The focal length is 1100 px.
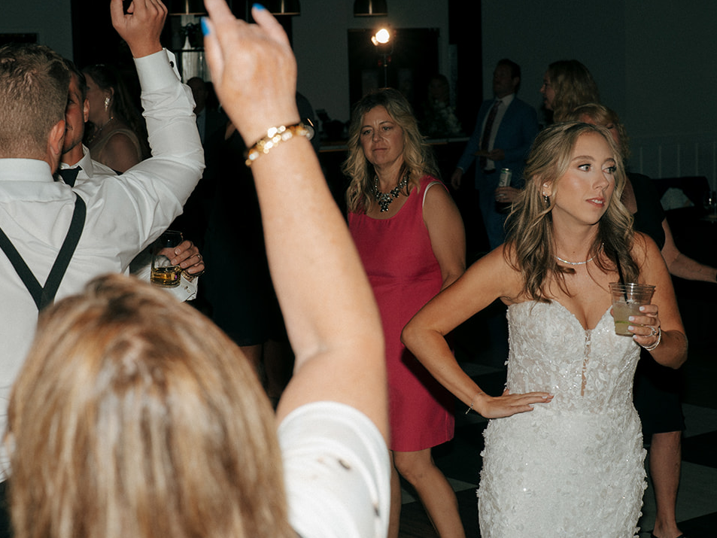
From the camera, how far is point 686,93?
39.1 feet

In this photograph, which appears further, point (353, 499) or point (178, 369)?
point (353, 499)

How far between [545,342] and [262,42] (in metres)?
1.86

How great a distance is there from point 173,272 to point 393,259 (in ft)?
3.41

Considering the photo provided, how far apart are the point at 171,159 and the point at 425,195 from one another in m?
1.56

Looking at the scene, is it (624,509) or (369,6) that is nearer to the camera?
(624,509)

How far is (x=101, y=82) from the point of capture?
400cm

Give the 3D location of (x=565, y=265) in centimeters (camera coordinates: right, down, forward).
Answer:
(54, -1, 286)

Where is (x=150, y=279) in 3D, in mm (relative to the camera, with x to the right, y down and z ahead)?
(-539, 27, 2858)

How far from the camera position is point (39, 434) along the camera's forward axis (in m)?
0.81

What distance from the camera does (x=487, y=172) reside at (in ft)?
29.3

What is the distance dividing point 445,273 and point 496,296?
0.64m

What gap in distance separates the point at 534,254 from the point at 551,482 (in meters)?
0.58

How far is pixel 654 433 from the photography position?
3893mm

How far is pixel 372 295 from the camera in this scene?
107cm

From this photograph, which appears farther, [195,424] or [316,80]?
[316,80]

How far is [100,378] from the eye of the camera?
2.61 ft

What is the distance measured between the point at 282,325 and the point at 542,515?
2463 mm

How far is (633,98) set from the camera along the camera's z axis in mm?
11387

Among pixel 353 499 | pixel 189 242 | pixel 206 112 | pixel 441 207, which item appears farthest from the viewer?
pixel 206 112

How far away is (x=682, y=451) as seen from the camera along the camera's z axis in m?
5.01

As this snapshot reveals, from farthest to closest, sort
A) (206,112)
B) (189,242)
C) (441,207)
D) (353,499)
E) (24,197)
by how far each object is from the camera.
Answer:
(206,112) → (441,207) → (189,242) → (24,197) → (353,499)

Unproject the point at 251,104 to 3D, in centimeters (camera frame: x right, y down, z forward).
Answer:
(-10, -16, 106)
